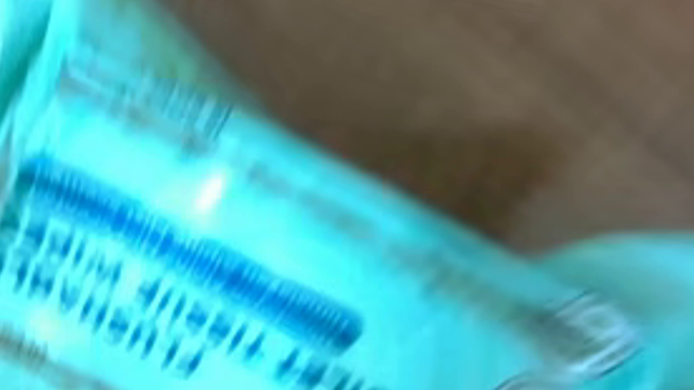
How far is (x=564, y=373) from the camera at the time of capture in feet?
0.386

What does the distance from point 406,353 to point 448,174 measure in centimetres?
4.4

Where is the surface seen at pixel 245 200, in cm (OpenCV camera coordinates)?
(-1.3, 0.1, 10.3)

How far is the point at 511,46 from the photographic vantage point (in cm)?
14.6

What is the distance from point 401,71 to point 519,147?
0.025 m

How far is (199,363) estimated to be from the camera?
0.106 metres

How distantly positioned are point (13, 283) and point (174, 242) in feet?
0.071

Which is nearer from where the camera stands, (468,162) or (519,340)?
(519,340)

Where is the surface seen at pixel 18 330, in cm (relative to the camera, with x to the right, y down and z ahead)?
(-4.3, 1.8, 10.2)

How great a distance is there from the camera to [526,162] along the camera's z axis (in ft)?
0.491

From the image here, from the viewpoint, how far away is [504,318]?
0.114 metres

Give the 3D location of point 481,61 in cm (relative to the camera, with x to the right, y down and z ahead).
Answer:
(2.2, -2.2, 14.6)

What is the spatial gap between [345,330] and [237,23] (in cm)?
5.7

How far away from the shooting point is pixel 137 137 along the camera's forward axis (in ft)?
0.327

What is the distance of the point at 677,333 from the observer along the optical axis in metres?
0.123

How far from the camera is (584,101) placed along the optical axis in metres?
0.150

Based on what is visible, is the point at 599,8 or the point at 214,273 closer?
the point at 214,273

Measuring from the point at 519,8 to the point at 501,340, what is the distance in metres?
0.059

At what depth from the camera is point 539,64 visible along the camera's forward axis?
0.484 ft

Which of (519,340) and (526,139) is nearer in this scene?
(519,340)

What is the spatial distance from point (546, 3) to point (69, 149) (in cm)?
8.6
